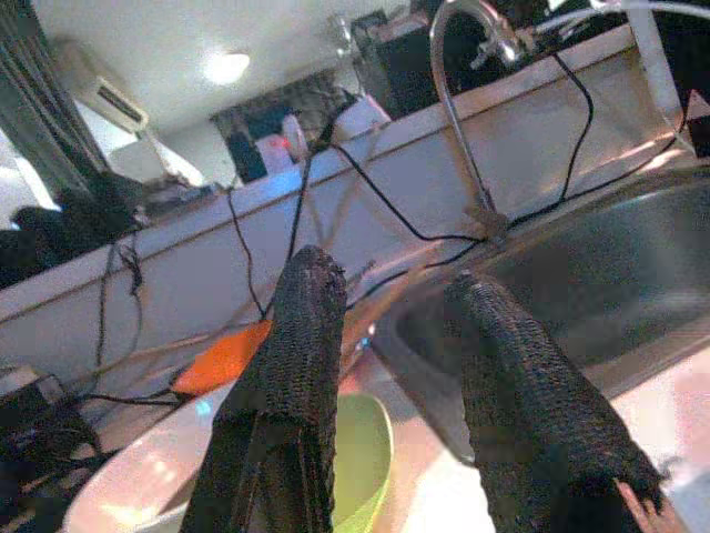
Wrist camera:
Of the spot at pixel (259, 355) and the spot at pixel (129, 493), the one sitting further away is the spot at pixel (129, 493).
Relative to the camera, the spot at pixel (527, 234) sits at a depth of 680 mm.
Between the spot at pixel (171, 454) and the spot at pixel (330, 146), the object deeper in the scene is the spot at pixel (330, 146).
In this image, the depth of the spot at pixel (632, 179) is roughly 732 mm.
